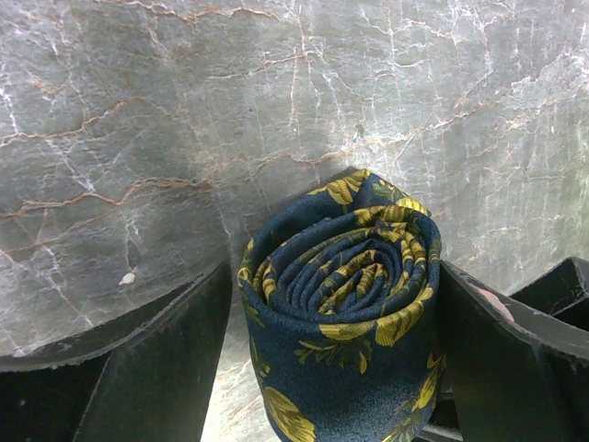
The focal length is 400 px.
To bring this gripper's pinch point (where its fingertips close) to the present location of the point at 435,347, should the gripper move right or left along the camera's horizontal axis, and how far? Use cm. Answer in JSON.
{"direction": "right", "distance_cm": 3.3}

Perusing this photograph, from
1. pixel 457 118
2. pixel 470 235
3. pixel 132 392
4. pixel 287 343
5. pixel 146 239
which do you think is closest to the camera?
pixel 132 392

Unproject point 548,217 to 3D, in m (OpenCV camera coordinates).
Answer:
(0.186, -0.002, 0.273)

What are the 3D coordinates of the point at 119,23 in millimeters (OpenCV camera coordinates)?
(-51, -58, 122)

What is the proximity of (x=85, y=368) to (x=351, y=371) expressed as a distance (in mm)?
69

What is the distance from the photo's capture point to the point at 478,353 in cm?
9.8

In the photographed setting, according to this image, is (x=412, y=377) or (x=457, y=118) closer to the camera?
(x=412, y=377)

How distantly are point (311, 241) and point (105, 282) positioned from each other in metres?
0.069

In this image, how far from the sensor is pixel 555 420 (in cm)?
6.3

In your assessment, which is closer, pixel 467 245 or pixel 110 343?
pixel 110 343

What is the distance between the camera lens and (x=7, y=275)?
123 millimetres

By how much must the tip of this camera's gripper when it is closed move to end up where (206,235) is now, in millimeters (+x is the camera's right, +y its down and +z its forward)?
(-45, -14, 1)

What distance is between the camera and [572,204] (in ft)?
0.949

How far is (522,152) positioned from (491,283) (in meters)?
0.087

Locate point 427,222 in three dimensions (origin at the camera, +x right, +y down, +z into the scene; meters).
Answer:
(0.047, 0.000, 0.135)

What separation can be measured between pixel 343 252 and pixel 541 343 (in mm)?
72

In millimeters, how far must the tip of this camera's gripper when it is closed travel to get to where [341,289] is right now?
24

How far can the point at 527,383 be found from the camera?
72 mm

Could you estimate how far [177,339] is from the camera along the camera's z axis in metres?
0.102

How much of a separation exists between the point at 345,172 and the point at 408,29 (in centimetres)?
7.1

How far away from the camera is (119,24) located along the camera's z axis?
12.3cm

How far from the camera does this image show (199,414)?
0.117 m

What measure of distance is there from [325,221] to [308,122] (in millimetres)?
43

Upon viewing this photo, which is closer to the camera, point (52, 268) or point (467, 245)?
point (52, 268)

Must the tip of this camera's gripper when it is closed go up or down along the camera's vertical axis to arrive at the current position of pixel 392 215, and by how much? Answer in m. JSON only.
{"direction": "up", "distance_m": 0.021}

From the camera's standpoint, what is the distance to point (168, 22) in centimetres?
12.9

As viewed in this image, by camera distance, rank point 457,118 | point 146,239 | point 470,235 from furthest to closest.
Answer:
point 470,235, point 457,118, point 146,239
